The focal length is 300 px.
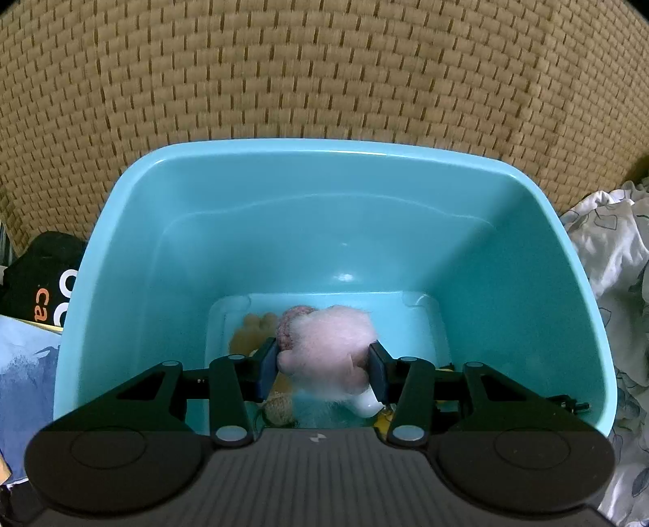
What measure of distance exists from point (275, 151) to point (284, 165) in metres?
0.010

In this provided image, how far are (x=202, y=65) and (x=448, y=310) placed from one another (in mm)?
282

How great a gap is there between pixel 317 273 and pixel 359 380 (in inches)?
5.02

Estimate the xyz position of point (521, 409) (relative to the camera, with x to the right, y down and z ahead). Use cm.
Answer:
(5.2, 3.6, 6.0)

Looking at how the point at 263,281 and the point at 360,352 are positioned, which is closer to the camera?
the point at 360,352

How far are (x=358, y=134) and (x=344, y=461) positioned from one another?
211 millimetres

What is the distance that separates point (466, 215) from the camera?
0.192m

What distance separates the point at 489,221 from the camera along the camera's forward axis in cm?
19.3

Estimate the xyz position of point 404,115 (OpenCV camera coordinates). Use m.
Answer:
(0.061, -0.115, 0.197)

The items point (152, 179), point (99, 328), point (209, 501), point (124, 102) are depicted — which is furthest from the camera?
point (124, 102)

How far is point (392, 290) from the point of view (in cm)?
27.7

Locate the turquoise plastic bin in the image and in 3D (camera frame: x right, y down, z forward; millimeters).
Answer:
[507,264], at (132, -5, 186)

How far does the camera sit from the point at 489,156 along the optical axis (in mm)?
219

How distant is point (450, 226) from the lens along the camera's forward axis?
0.659 feet

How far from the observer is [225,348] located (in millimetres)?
239

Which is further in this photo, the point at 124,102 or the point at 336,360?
the point at 124,102

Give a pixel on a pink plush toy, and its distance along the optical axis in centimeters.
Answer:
[327, 351], 12.9 centimeters

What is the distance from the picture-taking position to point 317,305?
0.872 ft

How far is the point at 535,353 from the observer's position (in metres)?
0.154
